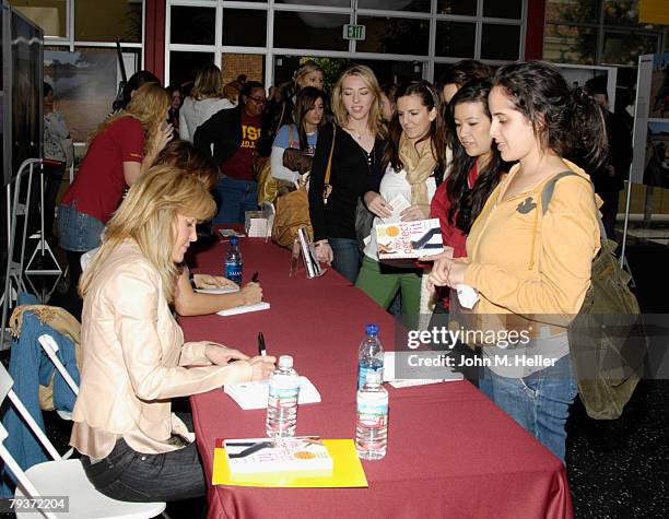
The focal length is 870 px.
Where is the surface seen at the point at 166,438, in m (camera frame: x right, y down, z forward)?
(-0.46, 0.50, 2.42)

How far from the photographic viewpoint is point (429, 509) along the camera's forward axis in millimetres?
1854

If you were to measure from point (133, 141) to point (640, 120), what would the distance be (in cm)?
542

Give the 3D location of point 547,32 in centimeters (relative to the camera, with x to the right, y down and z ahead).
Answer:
(312, -334, 1283)

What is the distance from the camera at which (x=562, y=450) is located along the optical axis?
2.50 meters

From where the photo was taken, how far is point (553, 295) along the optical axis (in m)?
2.22

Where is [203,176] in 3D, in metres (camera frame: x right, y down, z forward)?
(-0.51, -0.33, 3.43)

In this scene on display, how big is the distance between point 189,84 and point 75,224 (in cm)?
437

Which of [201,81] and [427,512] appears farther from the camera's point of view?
[201,81]

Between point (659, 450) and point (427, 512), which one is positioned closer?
point (427, 512)

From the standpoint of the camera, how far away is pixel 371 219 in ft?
14.2

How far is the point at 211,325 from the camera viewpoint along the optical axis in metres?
3.11

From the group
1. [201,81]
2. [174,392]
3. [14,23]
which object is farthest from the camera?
[201,81]

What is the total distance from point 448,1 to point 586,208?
35.3 feet

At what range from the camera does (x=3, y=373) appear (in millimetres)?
2471

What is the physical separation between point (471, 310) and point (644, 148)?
6275 mm

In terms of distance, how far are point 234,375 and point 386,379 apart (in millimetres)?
425

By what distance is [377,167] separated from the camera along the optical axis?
172 inches

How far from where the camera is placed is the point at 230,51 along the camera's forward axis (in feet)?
38.2

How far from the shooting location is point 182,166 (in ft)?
10.9

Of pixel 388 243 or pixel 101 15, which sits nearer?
pixel 388 243

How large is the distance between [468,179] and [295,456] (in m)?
1.78

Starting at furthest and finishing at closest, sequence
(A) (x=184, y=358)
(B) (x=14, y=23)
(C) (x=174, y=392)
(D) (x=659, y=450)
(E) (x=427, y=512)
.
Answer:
(B) (x=14, y=23) → (D) (x=659, y=450) → (A) (x=184, y=358) → (C) (x=174, y=392) → (E) (x=427, y=512)
